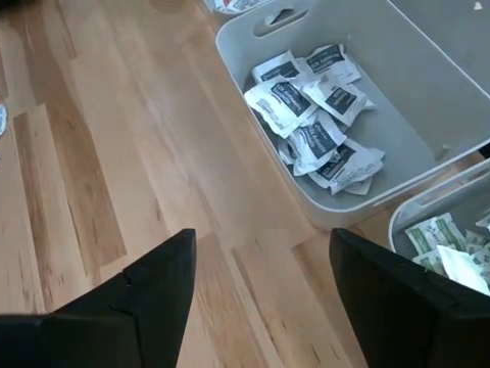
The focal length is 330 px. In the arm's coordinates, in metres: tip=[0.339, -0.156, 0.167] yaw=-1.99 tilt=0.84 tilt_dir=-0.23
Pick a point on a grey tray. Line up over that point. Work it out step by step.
Grey tray: at (414, 123)
Spot straight below the gripper: (296, 302)
Offset right in the picture ≈ 0.117 m
Offset up in the picture ≈ 0.145 m
Picture right, in the arm's axes = (cos(yaw), sin(yaw)) = (cos(-1.99), sin(-1.99)) = (-0.407, -0.913)
Picture up, in the arm's axes = (-sin(yaw), cos(yaw)) = (0.913, -0.407)
Move = offset right * picture right + offset up * picture up = 0.117 * (-0.407, -0.913) + 0.145 * (0.913, -0.407) = (0.085, -0.166) m
Goal = tip + move = (0.339, -0.156) + (0.085, -0.166) = (0.424, -0.322) m
Distance to move = sqrt(0.085^2 + (-0.166)^2) = 0.186 m
Lined up to begin with (within 0.02 m)? 0.186 >= 0.02, so no
